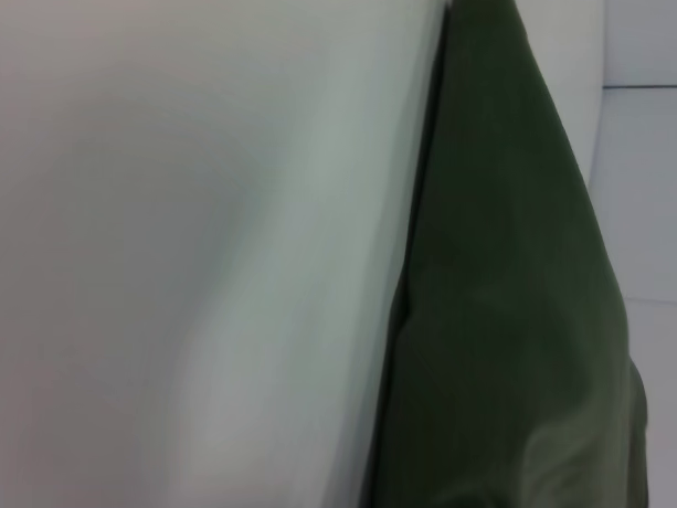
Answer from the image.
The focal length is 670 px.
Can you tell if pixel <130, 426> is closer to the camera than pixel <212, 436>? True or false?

True

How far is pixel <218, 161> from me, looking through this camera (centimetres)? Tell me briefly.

12.7 cm from the camera.

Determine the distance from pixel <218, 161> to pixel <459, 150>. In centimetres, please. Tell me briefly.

About 12.8 cm.

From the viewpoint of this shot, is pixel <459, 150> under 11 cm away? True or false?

False

